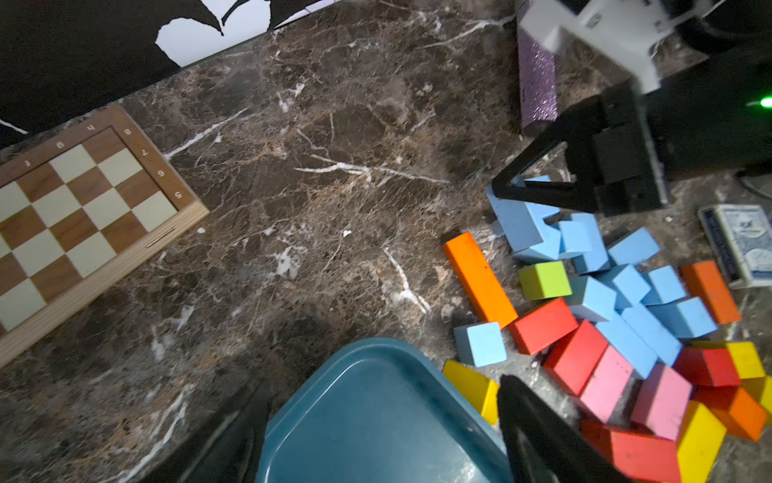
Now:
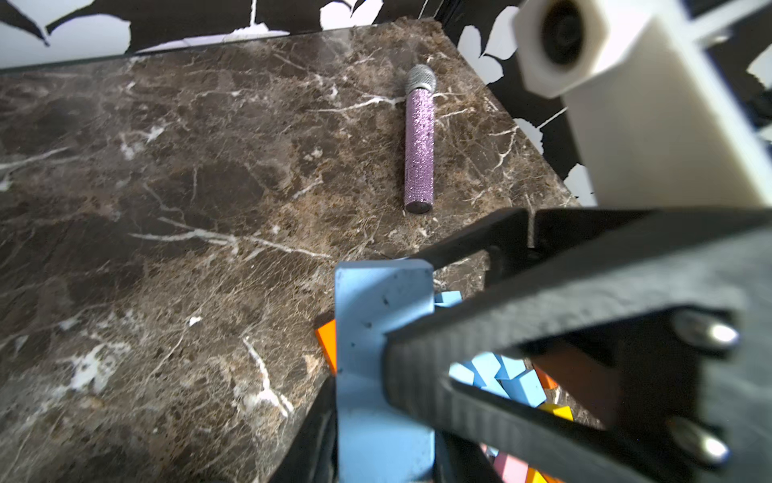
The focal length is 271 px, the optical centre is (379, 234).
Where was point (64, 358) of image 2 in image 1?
[270, 254]
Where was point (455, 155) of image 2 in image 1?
[579, 69]
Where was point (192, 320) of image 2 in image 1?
[345, 233]
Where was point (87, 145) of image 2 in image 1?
[258, 105]
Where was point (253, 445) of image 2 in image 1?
[401, 330]
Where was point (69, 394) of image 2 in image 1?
[277, 278]
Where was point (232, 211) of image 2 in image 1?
[362, 147]
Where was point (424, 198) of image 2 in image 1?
[546, 116]
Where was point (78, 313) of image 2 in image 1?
[273, 225]
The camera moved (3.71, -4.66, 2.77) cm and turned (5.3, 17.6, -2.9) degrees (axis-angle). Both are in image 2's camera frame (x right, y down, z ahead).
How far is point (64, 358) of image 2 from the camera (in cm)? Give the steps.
In image 1: (270, 254)
Lens distortion: small
With the camera's turn undone = (270, 254) rotated by (-5.3, -17.6, 2.9) degrees = (151, 277)
Shift in x = 151 − 64 = 87 px
Pixels from centre = 151 − 379 = -228 px
Depth = (focal length × move right − pixels from centre × move ahead) ÷ shift = (271 × 3.71 − (-228) × 2.77) ÷ 87 = (1005.41 − (-631.56)) ÷ 87 = 1636.97 ÷ 87 = 18.8 cm
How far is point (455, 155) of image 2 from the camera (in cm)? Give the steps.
In image 1: (579, 69)
Lens distortion: small, but non-square pixels can throw off triangulation
Estimated depth ≈ 45.2 cm
